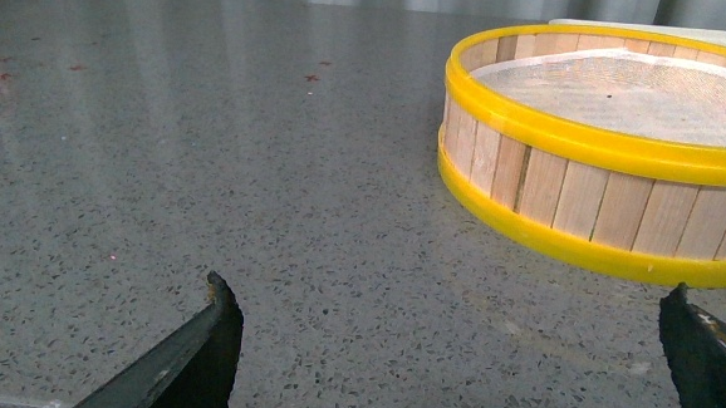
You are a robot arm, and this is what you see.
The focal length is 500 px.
From the lens, the yellow-rimmed wooden steamer basket at (668, 209) is about 208 millimetres away.
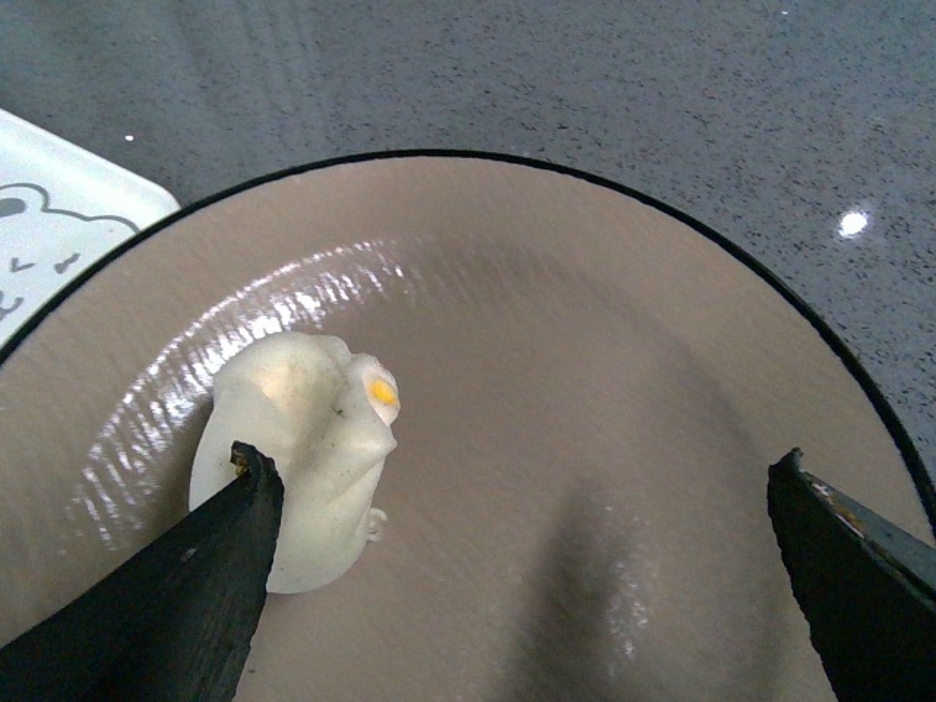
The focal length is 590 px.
From the lens, the beige plate at (606, 372) is about 165 millimetres away.
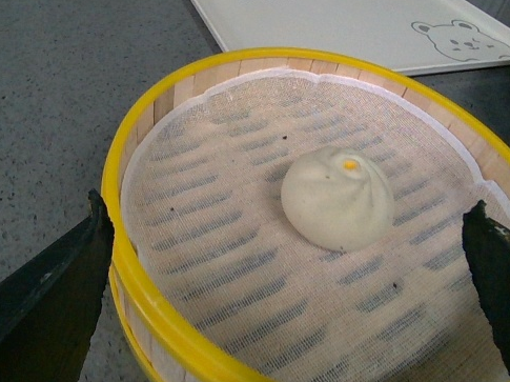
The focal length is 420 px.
From the lens, the yellow-rimmed wooden steamer basket at (175, 352) is about 132 millimetres away.
